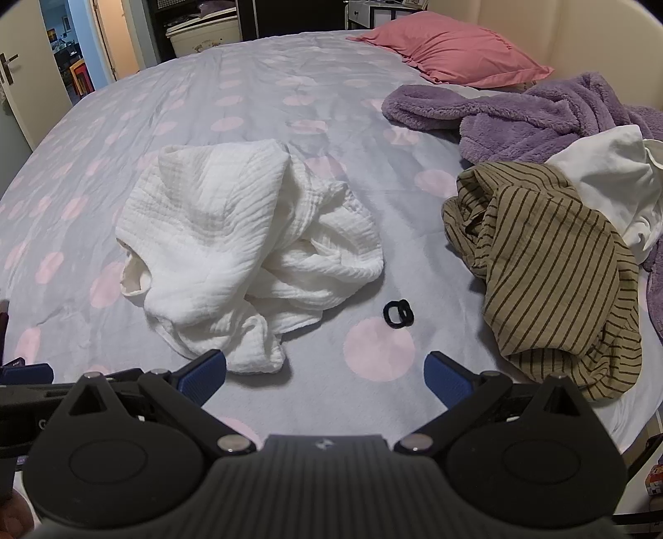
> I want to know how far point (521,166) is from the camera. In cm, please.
Close to 31.3 cm.
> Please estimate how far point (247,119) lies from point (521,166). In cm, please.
roughly 52.9 cm
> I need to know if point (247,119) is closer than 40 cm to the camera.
No
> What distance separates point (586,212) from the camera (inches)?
About 8.9 in from the camera.
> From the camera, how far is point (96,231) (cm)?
40.4 cm from the camera.
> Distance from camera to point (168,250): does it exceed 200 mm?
Yes
